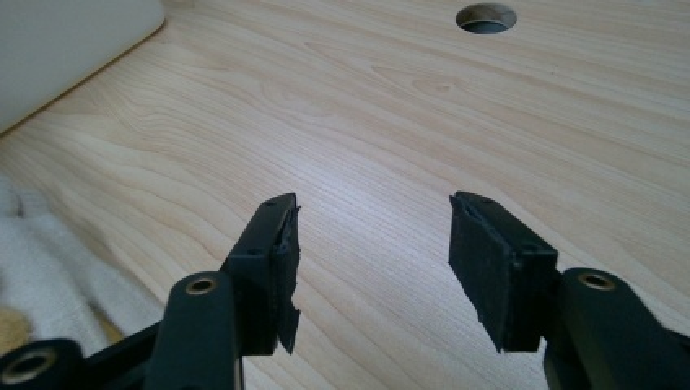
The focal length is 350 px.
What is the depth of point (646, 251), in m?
0.18
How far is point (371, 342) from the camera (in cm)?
16.7
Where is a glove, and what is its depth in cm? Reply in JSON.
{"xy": [41, 268], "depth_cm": 17.6}
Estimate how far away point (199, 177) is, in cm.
24.2
